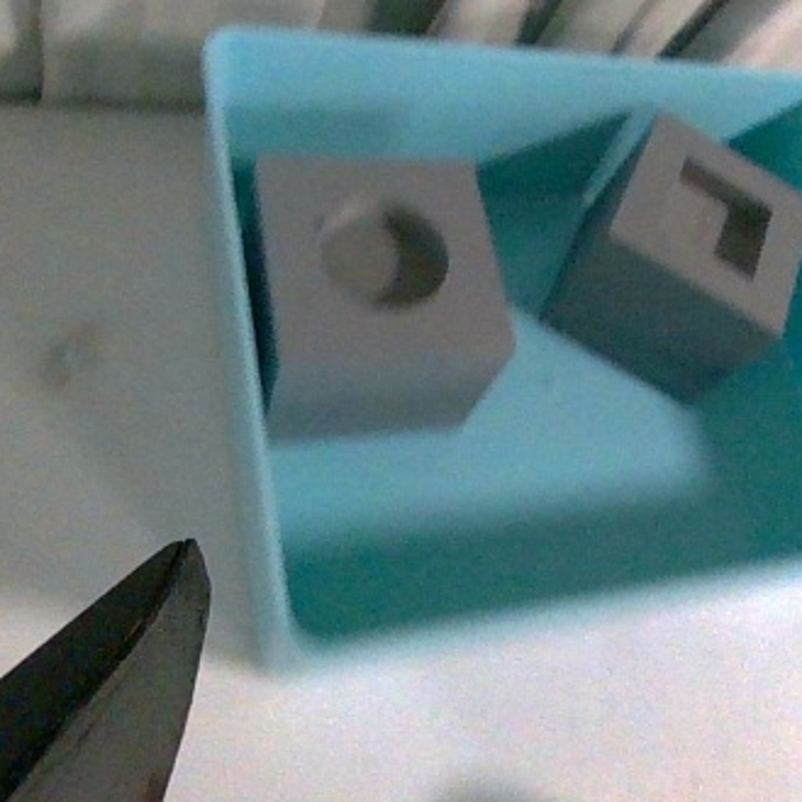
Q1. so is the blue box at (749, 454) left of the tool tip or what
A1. No

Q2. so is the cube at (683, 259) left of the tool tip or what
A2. No

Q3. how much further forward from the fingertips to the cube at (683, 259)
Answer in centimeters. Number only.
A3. 30

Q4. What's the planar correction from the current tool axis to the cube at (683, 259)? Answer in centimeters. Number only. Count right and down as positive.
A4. [7, 11]

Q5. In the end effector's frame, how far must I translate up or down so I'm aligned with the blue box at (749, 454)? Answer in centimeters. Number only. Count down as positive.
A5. 22

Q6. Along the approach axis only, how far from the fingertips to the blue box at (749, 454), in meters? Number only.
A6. 0.32

